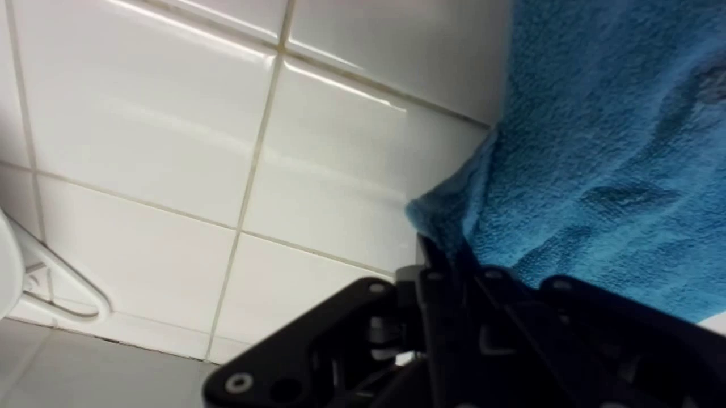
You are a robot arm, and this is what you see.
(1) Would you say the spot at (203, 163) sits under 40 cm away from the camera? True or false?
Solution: true
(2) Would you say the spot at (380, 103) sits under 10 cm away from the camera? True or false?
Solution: false
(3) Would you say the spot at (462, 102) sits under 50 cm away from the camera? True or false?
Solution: true
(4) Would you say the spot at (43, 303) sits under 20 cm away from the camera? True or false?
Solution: false
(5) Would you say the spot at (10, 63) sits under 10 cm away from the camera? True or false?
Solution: false
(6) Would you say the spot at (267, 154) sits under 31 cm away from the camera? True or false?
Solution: true
